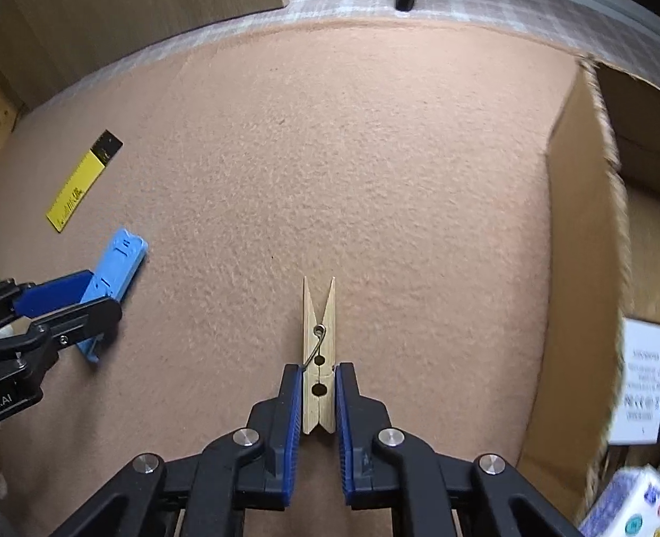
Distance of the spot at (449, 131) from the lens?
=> around 16 cm
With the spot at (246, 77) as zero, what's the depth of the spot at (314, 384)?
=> around -9 cm
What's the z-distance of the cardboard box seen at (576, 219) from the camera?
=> around 9 cm
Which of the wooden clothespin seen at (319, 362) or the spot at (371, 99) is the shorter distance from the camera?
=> the wooden clothespin seen at (319, 362)
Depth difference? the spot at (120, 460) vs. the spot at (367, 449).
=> around 6 cm
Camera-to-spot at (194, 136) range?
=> around 20 cm
